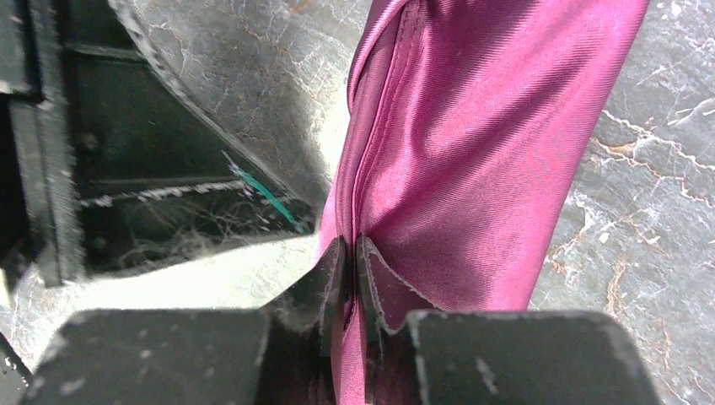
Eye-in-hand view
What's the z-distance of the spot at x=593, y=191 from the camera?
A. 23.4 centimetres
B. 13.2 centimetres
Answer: B.
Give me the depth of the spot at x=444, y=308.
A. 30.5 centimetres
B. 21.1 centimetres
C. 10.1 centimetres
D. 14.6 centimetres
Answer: D.
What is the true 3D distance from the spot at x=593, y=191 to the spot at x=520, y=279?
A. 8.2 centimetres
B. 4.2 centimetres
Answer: B.
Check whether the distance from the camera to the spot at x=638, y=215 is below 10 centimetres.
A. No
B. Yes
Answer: A.
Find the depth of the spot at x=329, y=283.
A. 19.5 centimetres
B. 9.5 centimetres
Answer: B.
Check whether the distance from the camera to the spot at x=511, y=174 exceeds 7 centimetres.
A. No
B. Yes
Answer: B.
